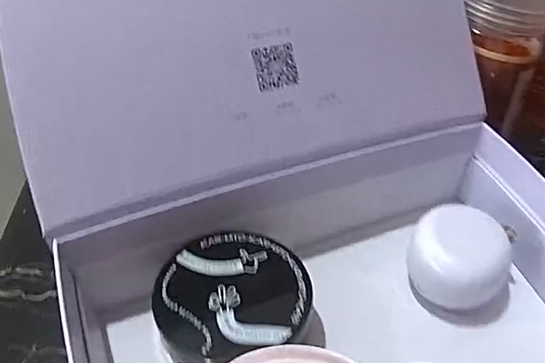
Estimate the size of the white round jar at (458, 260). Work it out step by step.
Physical size ≈ 5.1 cm
Opposite edges: (454, 312), (464, 204)
Size in pixels = √((464 − 454)² + (312 − 204)²) = 108 px
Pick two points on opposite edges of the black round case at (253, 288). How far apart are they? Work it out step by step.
Physical size ≈ 6.6 cm
Opposite edges: (154, 320), (307, 272)
Size in pixels = √((307 − 154)² + (320 − 272)²) = 160 px
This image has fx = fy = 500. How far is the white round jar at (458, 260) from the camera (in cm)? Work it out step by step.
Depth = focal length × physical size / size in pixels = 500 × 5.1 / 108 = 23.6 cm
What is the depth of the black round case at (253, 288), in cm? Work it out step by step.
Depth = focal length × physical size / size in pixels = 500 × 6.6 / 160 = 20.6 cm
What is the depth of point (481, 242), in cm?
22.1
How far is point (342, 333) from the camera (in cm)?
22.7
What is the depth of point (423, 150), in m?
0.244
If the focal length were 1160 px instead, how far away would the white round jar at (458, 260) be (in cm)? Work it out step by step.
Depth = focal length × physical size / size in pixels = 1160 × 5.1 / 108 = 54.8 cm
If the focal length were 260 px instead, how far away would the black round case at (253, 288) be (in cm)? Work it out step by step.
Depth = focal length × physical size / size in pixels = 260 × 6.6 / 160 = 10.7 cm
